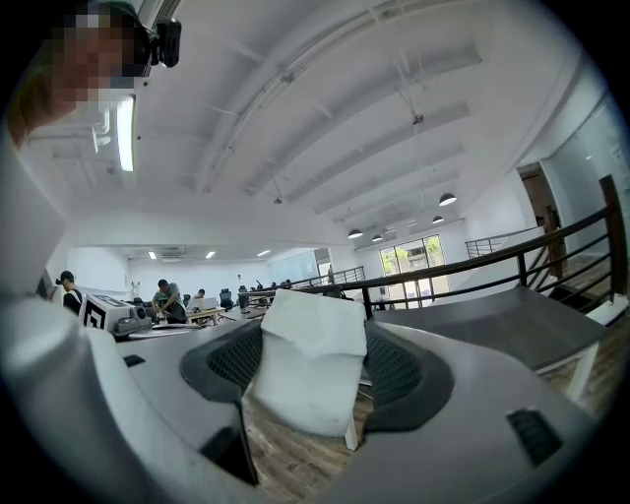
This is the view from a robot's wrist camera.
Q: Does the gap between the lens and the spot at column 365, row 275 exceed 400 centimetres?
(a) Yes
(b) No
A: (a)
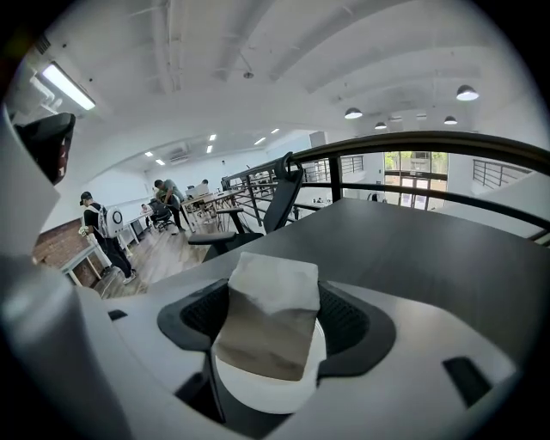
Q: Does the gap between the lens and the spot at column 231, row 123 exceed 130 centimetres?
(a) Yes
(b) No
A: (a)
